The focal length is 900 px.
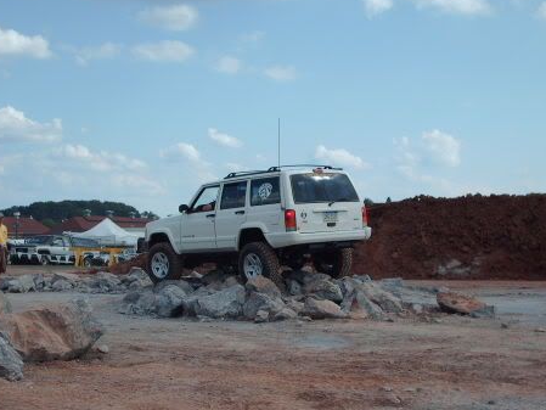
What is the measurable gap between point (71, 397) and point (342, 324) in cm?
627

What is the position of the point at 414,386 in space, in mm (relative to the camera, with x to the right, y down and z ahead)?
(1251, 1607, 7964)

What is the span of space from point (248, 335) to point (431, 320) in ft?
10.7

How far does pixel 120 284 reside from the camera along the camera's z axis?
68.7 feet

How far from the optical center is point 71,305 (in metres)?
9.49

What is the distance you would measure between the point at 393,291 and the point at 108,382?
31.2ft

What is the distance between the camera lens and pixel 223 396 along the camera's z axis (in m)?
7.49

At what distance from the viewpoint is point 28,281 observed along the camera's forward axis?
66.7 ft

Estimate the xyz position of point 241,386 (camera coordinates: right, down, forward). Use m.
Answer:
(-0.28, 1.62, 7.97)

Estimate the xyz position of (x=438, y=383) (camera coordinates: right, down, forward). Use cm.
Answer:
(148, 160, 806)

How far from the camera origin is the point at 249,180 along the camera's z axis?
15.8 meters

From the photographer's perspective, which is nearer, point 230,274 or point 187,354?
point 187,354

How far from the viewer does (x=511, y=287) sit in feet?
79.6

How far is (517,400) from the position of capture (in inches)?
287

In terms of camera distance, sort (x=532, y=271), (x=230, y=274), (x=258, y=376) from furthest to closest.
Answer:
(x=532, y=271) → (x=230, y=274) → (x=258, y=376)

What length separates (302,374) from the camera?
8617 mm

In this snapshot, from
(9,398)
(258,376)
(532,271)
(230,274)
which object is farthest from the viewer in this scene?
(532,271)

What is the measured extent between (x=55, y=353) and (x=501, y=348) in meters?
5.00

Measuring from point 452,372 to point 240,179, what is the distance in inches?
315

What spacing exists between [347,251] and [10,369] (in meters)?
9.51

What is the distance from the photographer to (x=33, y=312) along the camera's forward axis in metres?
9.11

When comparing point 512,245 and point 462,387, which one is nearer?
point 462,387

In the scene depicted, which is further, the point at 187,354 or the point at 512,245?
the point at 512,245
